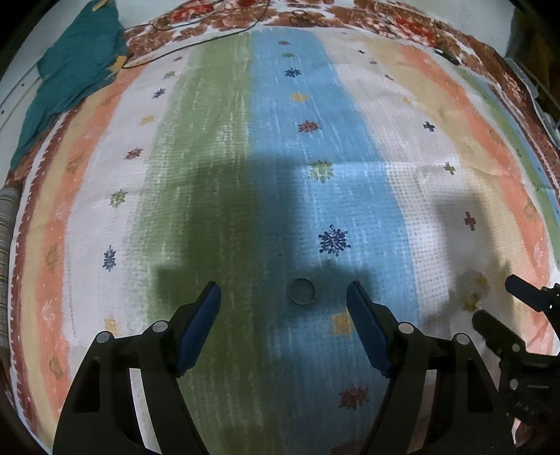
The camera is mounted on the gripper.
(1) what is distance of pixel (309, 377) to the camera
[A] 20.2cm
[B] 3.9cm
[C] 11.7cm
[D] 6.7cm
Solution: [C] 11.7cm
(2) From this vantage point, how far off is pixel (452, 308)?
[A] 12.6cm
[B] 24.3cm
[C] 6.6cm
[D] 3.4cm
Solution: [A] 12.6cm
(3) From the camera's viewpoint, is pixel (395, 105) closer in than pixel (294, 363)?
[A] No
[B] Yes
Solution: [A] No
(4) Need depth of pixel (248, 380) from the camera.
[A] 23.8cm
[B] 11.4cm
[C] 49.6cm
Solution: [B] 11.4cm
